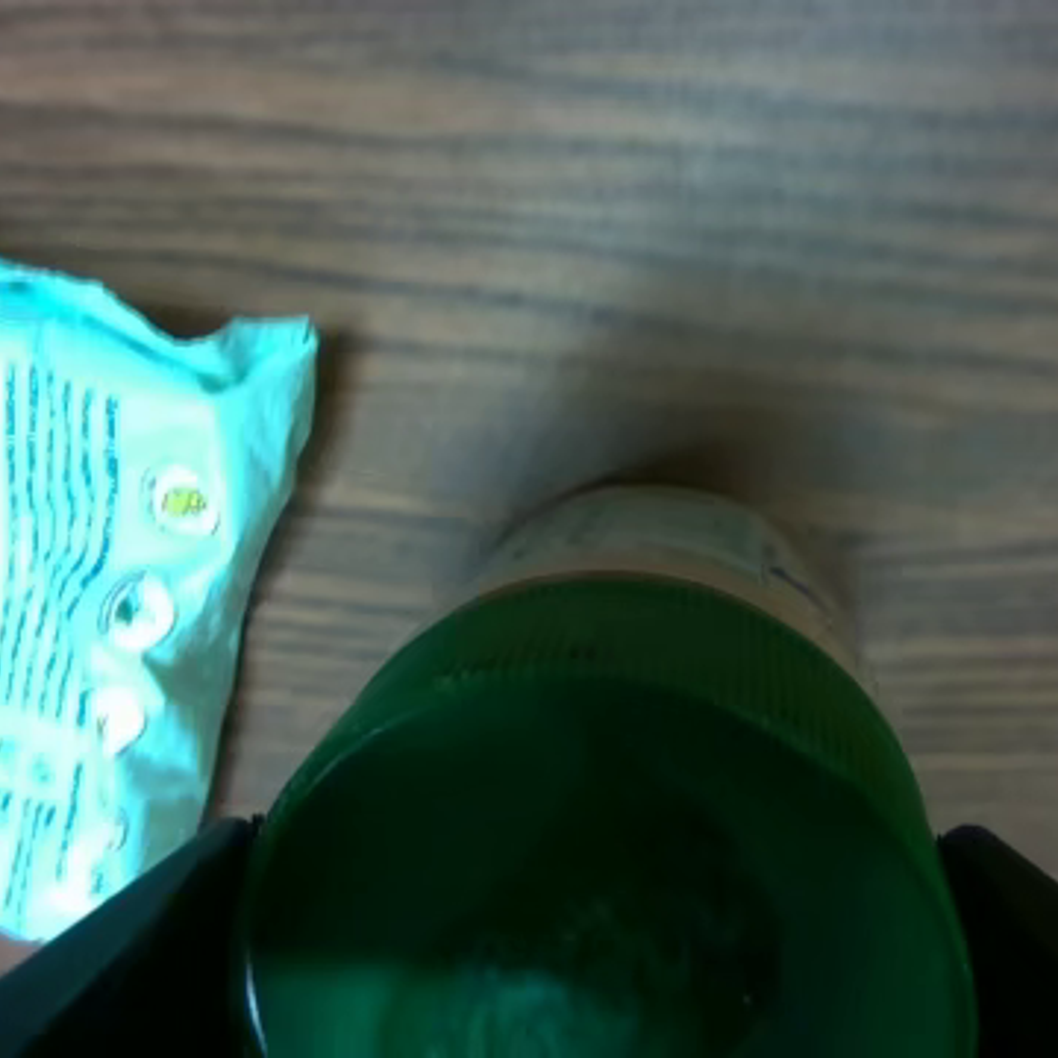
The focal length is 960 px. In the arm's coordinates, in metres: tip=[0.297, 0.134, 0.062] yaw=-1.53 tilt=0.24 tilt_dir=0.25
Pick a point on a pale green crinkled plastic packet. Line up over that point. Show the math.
Pale green crinkled plastic packet: at (27, 456)
Spot straight below the gripper: (609, 874)
Error right in the picture ~ -0.088 m
Error up in the picture ~ 0.036 m
Picture right, in the arm's axes = (cos(yaw), sin(yaw)) = (cos(-1.53), sin(-1.53)) = (0.041, -0.999)
Picture up, in the arm's axes = (-sin(yaw), cos(yaw)) = (0.999, 0.041)
Move = error right * picture right + error up * picture up = -0.088 * (0.041, -0.999) + 0.036 * (0.999, 0.041) = (0.032, 0.089) m
Target = tip + move = (0.297, 0.134) + (0.032, 0.089) = (0.329, 0.223) m
Length of the move = sqrt(0.032**2 + 0.089**2) = 0.095 m
Lined up to begin with (within 0.02 m)? 0.095 >= 0.02, so no
